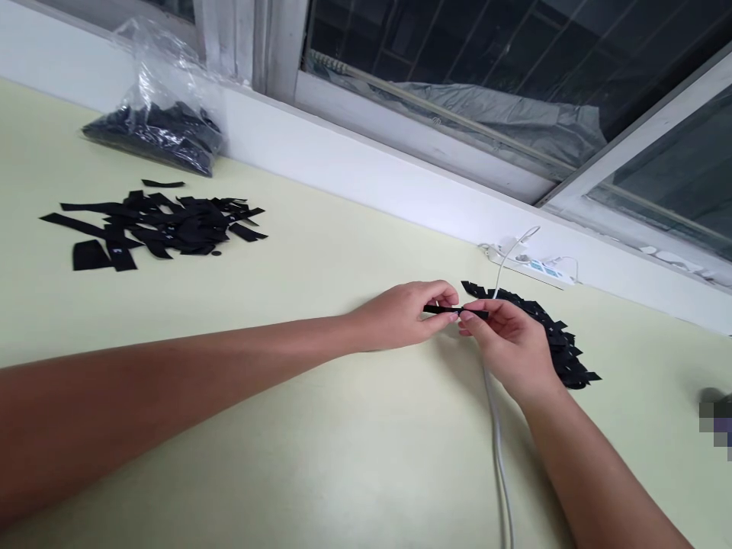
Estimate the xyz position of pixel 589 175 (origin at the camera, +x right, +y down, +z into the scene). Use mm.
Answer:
(471, -279, 462)

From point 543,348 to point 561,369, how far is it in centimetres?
18.1

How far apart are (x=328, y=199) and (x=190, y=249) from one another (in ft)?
0.965

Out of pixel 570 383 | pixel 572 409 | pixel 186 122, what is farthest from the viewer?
pixel 186 122

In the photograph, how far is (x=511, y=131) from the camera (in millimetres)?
617

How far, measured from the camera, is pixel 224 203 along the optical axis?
397mm

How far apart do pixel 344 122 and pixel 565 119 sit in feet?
1.793

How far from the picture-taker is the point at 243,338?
0.614 ft

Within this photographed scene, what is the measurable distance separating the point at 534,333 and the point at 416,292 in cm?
12.6

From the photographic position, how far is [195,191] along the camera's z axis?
0.399 metres

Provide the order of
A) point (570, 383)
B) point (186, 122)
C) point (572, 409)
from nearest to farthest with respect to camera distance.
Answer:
point (572, 409)
point (570, 383)
point (186, 122)

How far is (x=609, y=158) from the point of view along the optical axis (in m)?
0.421

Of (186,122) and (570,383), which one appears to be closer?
(570,383)

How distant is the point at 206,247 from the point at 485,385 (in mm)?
397

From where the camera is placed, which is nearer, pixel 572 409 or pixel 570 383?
pixel 572 409

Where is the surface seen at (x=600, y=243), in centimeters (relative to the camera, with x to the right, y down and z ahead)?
(62.2, -10.9, 58.2)

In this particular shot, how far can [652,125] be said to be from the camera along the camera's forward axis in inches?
14.25

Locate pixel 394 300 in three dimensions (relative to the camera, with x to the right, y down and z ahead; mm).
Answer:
(29, 34, 241)

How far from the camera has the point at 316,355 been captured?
0.199 meters

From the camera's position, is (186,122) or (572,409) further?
(186,122)

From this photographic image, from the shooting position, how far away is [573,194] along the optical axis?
50.7 cm

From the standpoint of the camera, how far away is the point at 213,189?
420mm

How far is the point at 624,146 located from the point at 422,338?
0.600 metres
